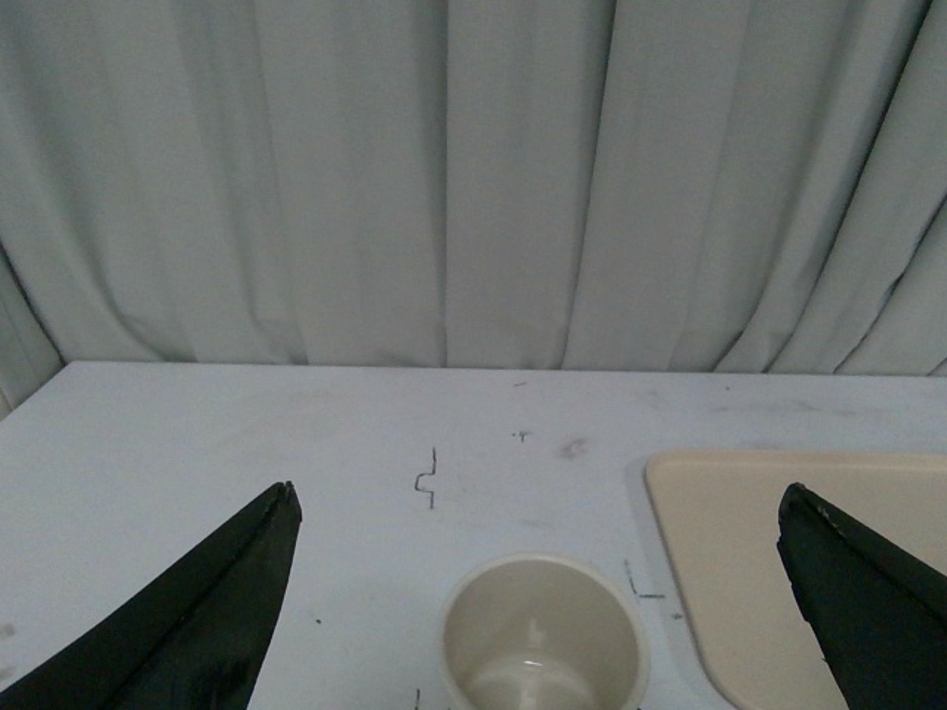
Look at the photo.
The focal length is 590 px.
[INFO] the mug at <545, 644> left-right relation to gripper: right
[INFO] the mug at <545, 644> forward offset from the gripper tips along the approach axis (inches): 5.2
[INFO] the mug at <545, 644> vertical misalignment, end effector frame (inches): down 9.3
